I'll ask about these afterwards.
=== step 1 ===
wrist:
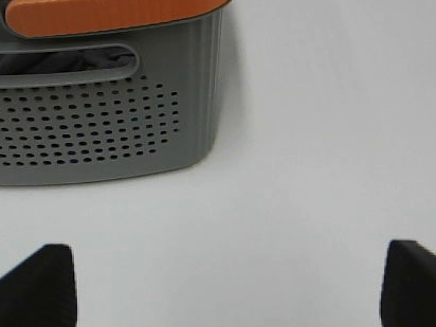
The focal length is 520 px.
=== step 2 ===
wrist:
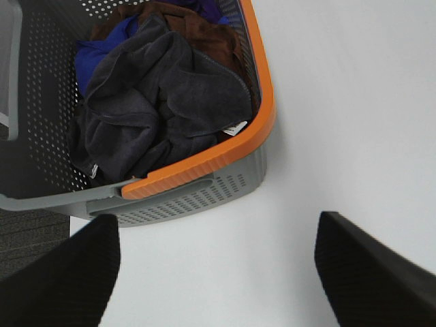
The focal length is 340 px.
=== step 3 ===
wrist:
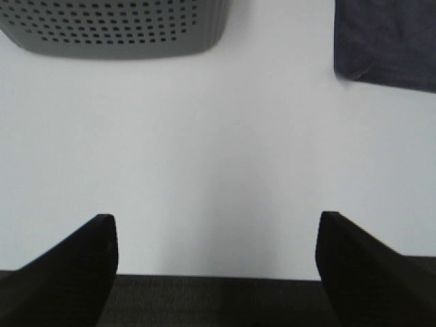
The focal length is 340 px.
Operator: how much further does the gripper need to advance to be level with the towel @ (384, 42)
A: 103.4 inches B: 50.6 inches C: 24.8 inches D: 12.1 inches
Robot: D: 12.1 inches
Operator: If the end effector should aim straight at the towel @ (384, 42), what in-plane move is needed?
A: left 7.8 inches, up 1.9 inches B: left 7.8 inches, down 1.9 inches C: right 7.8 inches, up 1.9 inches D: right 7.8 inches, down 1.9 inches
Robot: C: right 7.8 inches, up 1.9 inches
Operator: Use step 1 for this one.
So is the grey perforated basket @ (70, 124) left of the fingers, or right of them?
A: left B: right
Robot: A: left
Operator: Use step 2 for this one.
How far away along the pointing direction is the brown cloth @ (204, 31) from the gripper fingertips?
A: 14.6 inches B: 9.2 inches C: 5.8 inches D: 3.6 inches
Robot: A: 14.6 inches
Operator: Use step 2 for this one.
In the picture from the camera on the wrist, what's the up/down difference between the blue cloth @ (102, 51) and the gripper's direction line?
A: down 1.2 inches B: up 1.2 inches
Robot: B: up 1.2 inches
